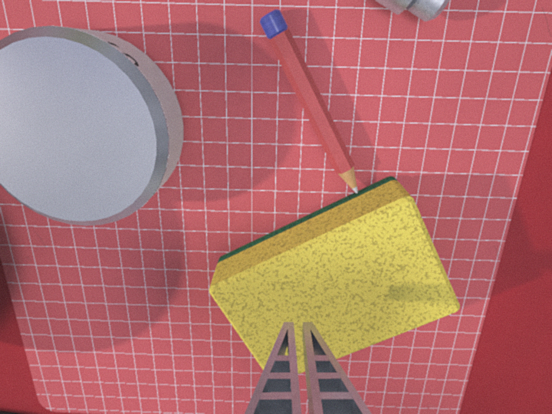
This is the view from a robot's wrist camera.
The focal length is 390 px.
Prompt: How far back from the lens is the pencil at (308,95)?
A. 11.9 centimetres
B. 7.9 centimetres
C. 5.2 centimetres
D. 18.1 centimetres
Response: D

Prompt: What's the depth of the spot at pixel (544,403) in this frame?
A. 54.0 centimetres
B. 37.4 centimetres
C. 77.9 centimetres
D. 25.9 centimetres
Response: D

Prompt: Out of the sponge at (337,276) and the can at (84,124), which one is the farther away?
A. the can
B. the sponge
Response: B

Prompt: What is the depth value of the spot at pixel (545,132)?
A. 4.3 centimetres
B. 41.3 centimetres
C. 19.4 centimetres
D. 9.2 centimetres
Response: C

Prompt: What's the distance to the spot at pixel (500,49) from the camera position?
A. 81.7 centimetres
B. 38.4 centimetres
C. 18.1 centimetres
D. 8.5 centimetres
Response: C

